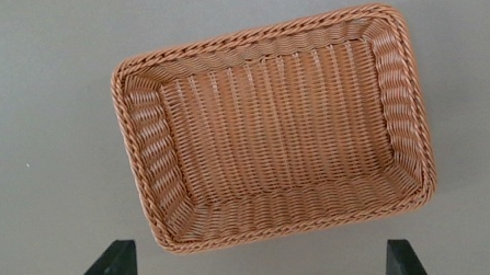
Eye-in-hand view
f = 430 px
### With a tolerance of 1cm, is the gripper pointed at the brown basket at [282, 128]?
nope

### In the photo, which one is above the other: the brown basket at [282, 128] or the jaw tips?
the brown basket at [282, 128]

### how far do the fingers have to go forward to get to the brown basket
approximately 37.7cm

